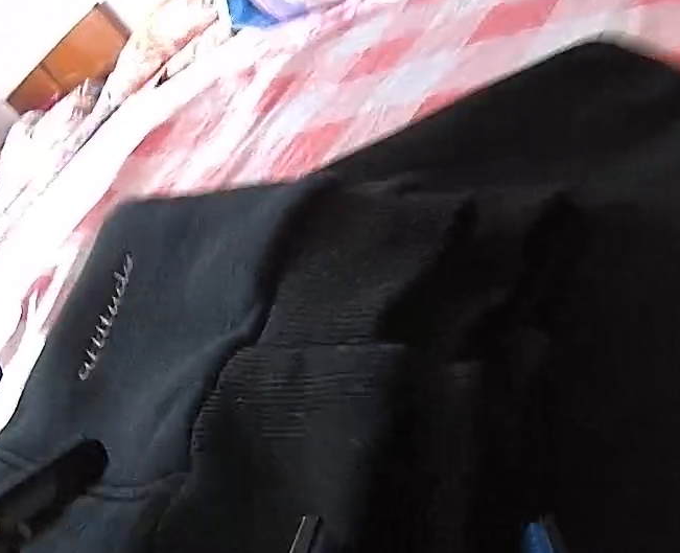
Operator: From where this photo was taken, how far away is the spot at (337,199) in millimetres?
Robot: 214 millimetres.
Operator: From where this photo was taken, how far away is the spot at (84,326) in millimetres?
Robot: 315 millimetres.
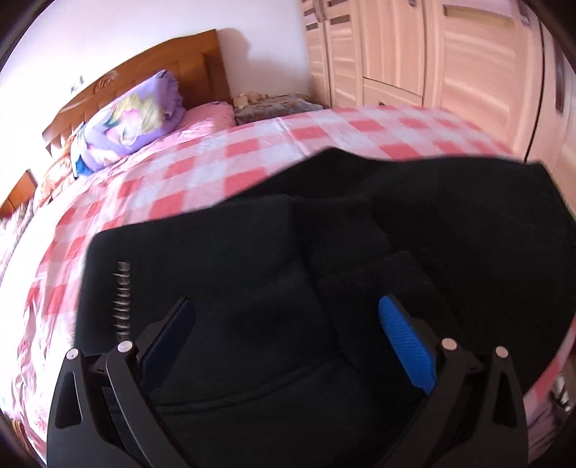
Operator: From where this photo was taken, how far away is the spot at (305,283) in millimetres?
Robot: 134 millimetres.
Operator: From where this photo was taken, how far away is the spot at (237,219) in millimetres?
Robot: 159 millimetres.
